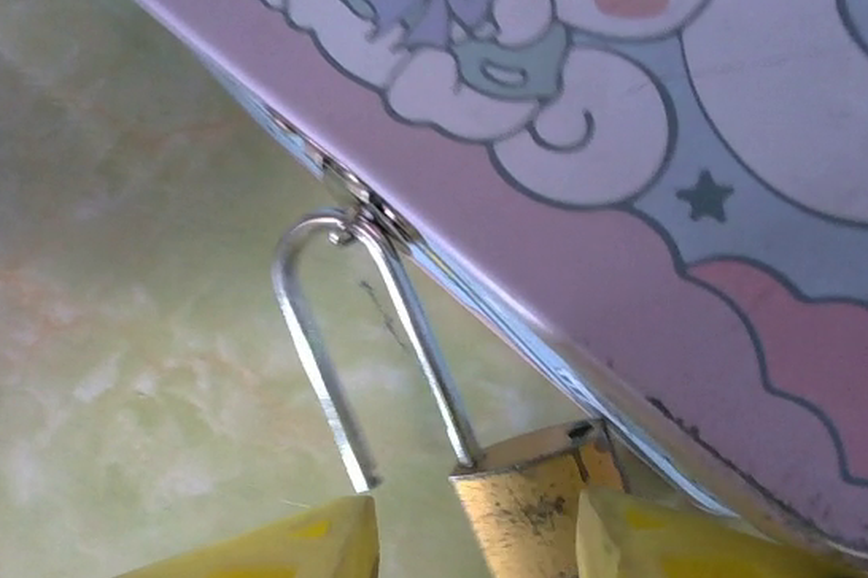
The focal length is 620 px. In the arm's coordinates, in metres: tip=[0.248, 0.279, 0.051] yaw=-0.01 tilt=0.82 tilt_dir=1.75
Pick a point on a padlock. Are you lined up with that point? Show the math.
Padlock: pixel (531, 510)
Spot straight below the gripper: (496, 521)
Offset right in the picture ≈ 0.006 m
Offset up in the picture ≈ 0.002 m
Picture right, in the arm's axes = (cos(yaw), sin(yaw)) = (cos(-0.01), sin(-0.01)) = (1.000, -0.010)
Picture up, in the arm's axes = (-sin(yaw), cos(yaw)) = (0.010, 1.000)
Move = offset right × picture right + offset up × picture up = 0.006 × (1.000, -0.010) + 0.002 × (0.010, 1.000) = (0.006, 0.002) m
Target = tip + move = (0.248, 0.279) + (0.006, 0.002) = (0.254, 0.281) m
Distance to move = √(0.006² + 0.002²) = 0.006 m
Lined up (within 0.02 m)? 0.006 < 0.02, so yes
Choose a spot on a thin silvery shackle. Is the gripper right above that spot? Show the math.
Thin silvery shackle: pixel (326, 359)
Spot straight below the gripper: (496, 521)
Offset right in the picture ≈ -0.044 m
Offset up in the picture ≈ 0.038 m
Picture right, in the arm's axes = (cos(yaw), sin(yaw)) = (cos(-0.01), sin(-0.01)) = (1.000, -0.010)
Picture up, in the arm's axes = (-sin(yaw), cos(yaw)) = (0.010, 1.000)
Move = offset right × picture right + offset up × picture up = -0.044 × (1.000, -0.010) + 0.038 × (0.010, 1.000) = (-0.044, 0.038) m
Target = tip + move = (0.248, 0.279) + (-0.044, 0.038) = (0.204, 0.317) m
Distance to move = √((-0.044)² + 0.038²) = 0.058 m
Lined up (within 0.02 m)? 0.058 ≥ 0.02, so no
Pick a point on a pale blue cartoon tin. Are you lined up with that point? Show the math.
Pale blue cartoon tin: pixel (716, 137)
Spot straight below the gripper: (496, 521)
Offset right in the picture ≈ 0.035 m
Offset up in the picture ≈ 0.038 m
Picture right, in the arm's axes = (cos(yaw), sin(yaw)) = (cos(-0.01), sin(-0.01)) = (1.000, -0.010)
Picture up, in the arm's axes = (-sin(yaw), cos(yaw)) = (0.010, 1.000)
Move = offset right × picture right + offset up × picture up = 0.035 × (1.000, -0.010) + 0.038 × (0.010, 1.000) = (0.035, 0.038) m
Target = tip + move = (0.248, 0.279) + (0.035, 0.038) = (0.283, 0.317) m
Distance to move = √(0.035² + 0.038²) = 0.052 m
Lined up (within 0.02 m)? 0.052 ≥ 0.02, so no
